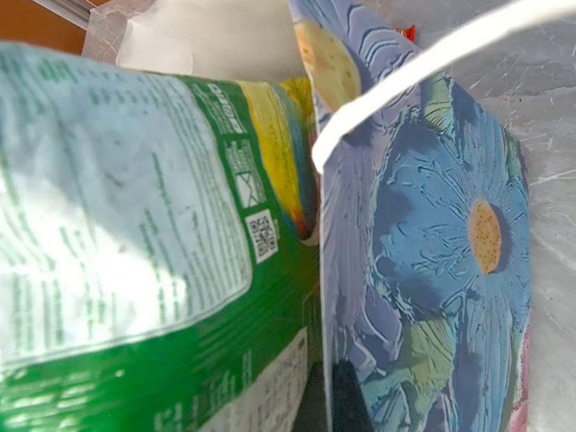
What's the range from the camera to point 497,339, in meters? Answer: about 0.186 meters
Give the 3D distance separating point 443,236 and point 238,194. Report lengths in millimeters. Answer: about 98 millimeters
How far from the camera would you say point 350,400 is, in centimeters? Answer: about 8.1 centimeters
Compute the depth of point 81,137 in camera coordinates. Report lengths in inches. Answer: about 2.7 inches
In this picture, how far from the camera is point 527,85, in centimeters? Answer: about 29.6 centimeters
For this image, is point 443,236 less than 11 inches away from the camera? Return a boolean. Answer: true
